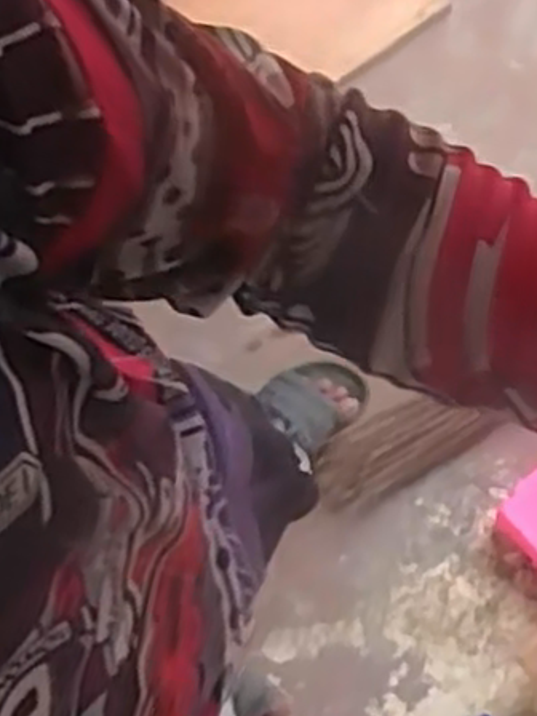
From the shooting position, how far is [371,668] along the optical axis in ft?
4.587

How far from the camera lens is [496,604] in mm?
1397

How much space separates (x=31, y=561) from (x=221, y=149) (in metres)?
0.139

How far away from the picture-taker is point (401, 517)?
1454 millimetres

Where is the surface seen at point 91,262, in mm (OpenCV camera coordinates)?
(-55, -30, 357)

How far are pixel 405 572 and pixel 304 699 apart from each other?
204 millimetres

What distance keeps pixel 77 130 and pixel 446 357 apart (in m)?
0.152

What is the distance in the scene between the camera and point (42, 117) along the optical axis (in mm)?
296

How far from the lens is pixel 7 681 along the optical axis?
0.346 meters

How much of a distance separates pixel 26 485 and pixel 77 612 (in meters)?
0.091

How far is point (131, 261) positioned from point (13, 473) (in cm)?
9.1

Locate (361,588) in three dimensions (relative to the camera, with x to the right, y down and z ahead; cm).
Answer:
(12.3, 30.1, 142.4)

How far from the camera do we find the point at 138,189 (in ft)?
1.094

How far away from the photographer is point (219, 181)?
1.165ft

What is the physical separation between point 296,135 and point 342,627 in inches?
44.22

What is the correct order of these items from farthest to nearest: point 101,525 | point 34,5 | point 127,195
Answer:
point 101,525, point 127,195, point 34,5

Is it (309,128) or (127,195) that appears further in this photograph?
(309,128)

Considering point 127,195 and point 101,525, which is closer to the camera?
point 127,195

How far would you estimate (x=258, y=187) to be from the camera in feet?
1.198

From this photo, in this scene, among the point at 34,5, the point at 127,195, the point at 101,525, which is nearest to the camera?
the point at 34,5

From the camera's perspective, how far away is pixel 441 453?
1.449 m

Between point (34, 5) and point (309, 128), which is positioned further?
point (309, 128)

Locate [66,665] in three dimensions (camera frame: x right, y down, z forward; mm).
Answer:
(-69, 106, 387)
